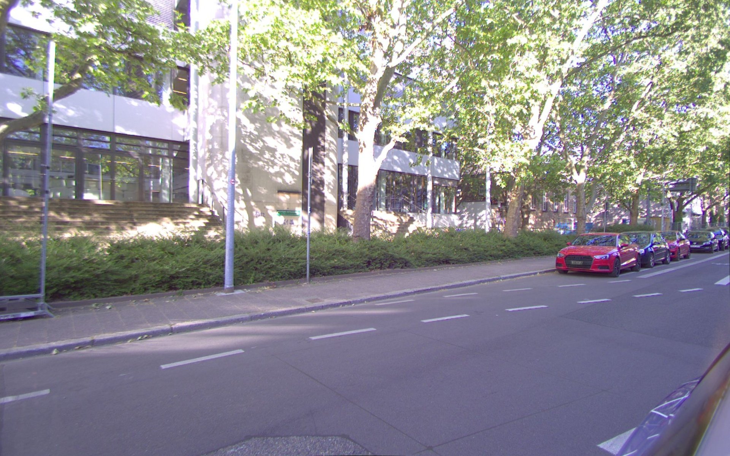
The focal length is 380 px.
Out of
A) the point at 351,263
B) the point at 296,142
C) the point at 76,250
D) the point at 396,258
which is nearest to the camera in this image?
the point at 76,250

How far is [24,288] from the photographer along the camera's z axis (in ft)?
19.9

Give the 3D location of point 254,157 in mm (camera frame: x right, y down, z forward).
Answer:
(-4746, -2843, 16960)

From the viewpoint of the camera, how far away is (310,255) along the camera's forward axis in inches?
389

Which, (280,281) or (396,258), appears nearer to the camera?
(280,281)

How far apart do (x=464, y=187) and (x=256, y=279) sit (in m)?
38.9

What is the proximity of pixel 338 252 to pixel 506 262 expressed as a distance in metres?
7.59

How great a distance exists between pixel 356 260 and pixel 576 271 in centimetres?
810

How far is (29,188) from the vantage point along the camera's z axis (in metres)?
16.0

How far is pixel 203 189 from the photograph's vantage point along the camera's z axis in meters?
16.9

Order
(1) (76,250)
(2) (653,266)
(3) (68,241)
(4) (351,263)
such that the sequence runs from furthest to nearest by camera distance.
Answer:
(2) (653,266)
(4) (351,263)
(3) (68,241)
(1) (76,250)

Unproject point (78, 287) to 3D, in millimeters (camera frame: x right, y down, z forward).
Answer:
(-4968, 1081, 6660)

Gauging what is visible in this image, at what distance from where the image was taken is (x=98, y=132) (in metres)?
17.5

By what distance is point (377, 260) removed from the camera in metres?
11.0

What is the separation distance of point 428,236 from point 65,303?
11110 millimetres

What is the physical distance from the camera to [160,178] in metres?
19.9

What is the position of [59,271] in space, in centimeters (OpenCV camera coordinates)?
(-517, 80, 650)

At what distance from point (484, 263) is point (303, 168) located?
957cm

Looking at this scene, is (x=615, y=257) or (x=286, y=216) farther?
(x=286, y=216)

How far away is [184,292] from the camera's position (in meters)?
7.57

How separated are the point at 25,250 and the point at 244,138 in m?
10.7

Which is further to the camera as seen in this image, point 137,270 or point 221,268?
point 221,268

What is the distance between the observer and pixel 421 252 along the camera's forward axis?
12.7 m
